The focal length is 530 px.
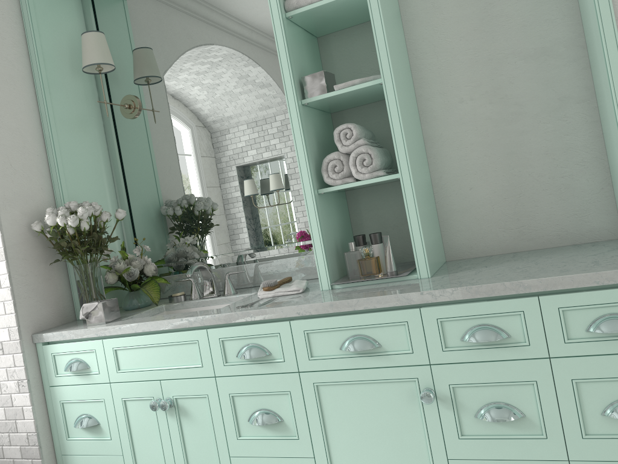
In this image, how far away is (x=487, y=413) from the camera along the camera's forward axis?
1873mm

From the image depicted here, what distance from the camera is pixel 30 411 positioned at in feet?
8.75

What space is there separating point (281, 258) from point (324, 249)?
1.97ft

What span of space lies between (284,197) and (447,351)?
4.33 ft

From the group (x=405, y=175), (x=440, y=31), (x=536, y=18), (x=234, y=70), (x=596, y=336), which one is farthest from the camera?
(x=234, y=70)

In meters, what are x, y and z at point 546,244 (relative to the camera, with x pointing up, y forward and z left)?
(-0.16, 2.45, -1.09)

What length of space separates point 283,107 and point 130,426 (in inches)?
69.9

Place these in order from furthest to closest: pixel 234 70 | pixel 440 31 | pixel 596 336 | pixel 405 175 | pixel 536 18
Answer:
pixel 234 70, pixel 440 31, pixel 536 18, pixel 405 175, pixel 596 336

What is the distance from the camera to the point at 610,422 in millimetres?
1751

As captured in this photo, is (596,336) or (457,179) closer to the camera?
(596,336)

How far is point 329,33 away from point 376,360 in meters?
1.67

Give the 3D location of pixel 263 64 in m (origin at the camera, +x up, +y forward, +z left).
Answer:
(0.79, 2.94, 0.25)

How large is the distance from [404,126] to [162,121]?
1.61m

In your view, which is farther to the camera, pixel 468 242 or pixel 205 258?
pixel 205 258

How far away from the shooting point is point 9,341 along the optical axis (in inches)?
106

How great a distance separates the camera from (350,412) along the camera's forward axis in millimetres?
2098

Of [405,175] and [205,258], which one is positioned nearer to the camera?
[405,175]

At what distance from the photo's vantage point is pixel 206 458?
2.38 metres

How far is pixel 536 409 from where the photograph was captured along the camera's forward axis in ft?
6.02

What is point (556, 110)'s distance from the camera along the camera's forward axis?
2.40 m

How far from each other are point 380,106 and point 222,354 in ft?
4.66

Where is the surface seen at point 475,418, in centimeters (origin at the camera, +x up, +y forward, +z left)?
(-75, 192, -60)

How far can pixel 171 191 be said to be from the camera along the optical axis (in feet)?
10.6
